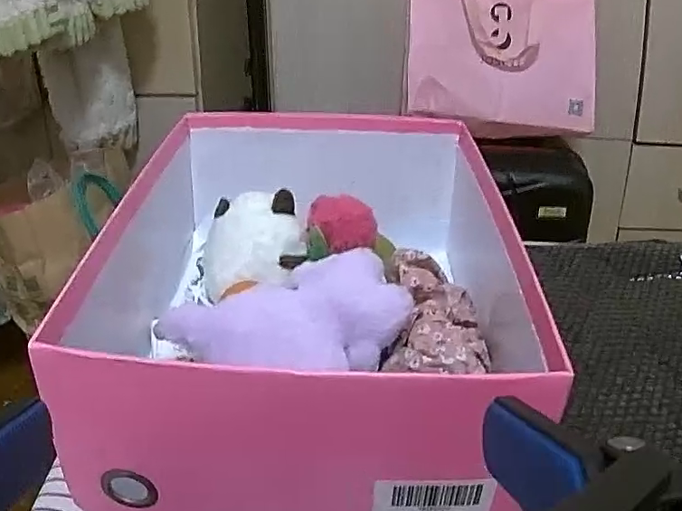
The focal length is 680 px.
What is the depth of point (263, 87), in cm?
125.2
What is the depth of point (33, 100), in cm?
138.5
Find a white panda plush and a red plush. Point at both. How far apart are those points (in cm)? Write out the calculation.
White panda plush: pixel (252, 239), depth ≈ 41.7 cm
Red plush: pixel (343, 221), depth ≈ 40.5 cm
Gap in the image plane ≈ 5.6 cm
Depth gap = 41.7 - 40.5 = 1.2 cm
Straight-line distance = √(gap in the image plane² + depth gap²) = √(5.6² + 1.2²) = 5.7 cm
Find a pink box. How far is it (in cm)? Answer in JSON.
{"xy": [252, 429], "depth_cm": 24.2}
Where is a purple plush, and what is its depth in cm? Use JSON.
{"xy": [298, 316], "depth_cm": 30.8}
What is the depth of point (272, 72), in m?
1.20
